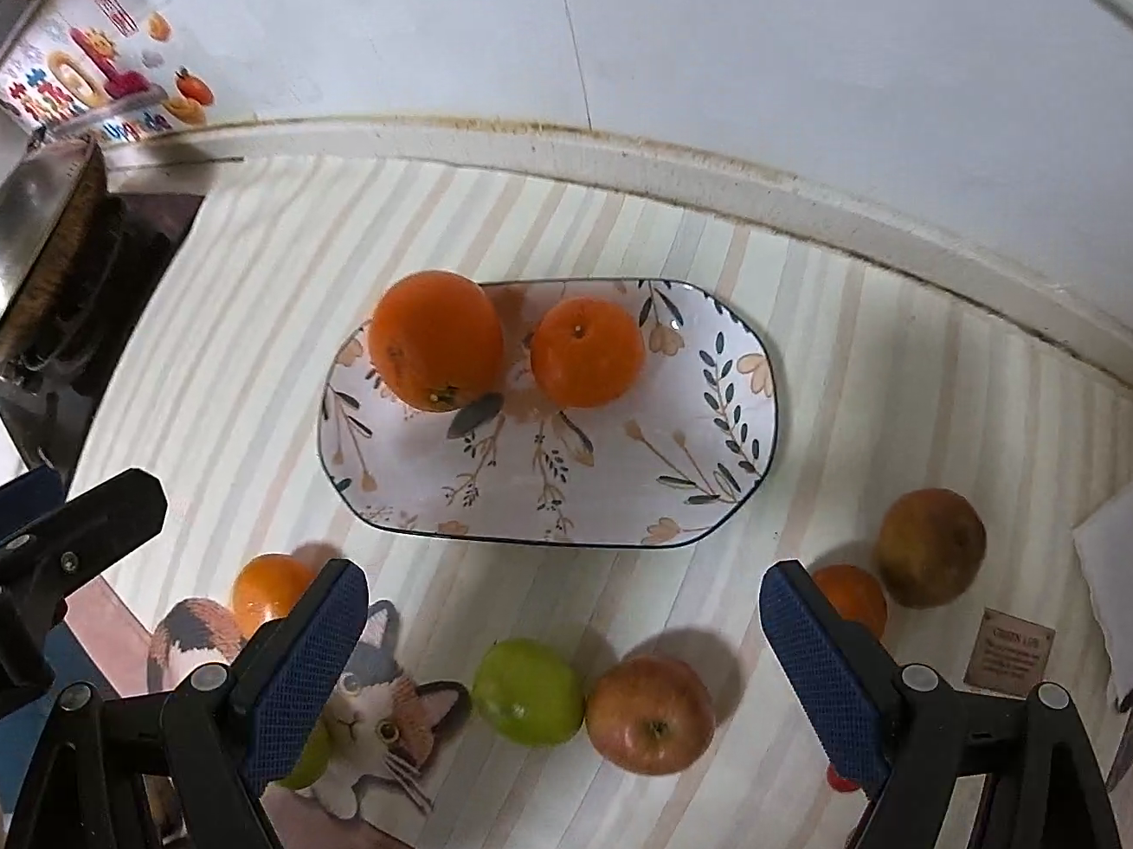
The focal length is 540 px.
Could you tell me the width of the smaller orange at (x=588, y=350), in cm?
6.1 cm.
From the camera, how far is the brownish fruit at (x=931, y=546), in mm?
211 mm.
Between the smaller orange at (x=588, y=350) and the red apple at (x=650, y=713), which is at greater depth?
The smaller orange.
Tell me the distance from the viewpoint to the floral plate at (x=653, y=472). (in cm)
29.4 cm.
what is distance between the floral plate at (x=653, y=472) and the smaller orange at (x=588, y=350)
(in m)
0.078 m.
